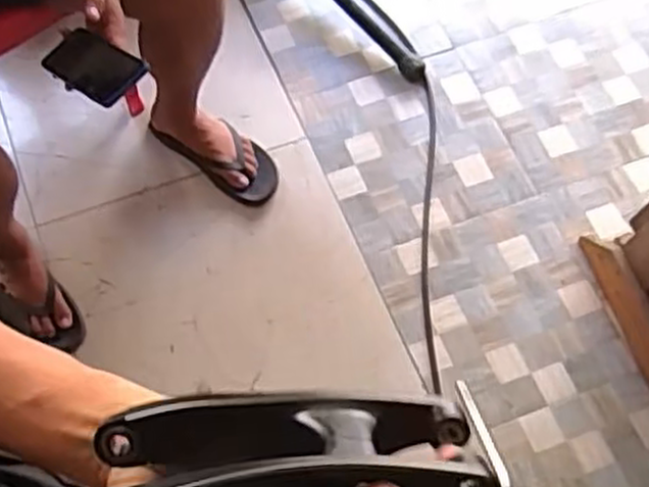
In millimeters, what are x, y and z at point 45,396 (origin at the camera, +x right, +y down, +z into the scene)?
(-155, 84, 419)

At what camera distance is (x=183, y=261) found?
1530 mm

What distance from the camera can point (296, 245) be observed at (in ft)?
5.061

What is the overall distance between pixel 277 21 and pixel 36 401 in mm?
1500

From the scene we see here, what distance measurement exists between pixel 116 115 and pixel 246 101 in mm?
294

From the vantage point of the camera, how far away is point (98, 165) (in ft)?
5.301

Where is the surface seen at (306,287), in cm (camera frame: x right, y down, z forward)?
(-3.9, 8.3, 148.2)

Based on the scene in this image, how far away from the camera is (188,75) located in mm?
1415

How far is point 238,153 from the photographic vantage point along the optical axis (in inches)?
63.03

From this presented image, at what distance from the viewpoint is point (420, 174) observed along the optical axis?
1.681 meters

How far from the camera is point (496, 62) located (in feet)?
5.912

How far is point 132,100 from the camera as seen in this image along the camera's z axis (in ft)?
5.483

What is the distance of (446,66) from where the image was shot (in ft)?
5.870

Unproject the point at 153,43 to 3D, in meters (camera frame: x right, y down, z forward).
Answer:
(-0.295, -0.340, 1.330)
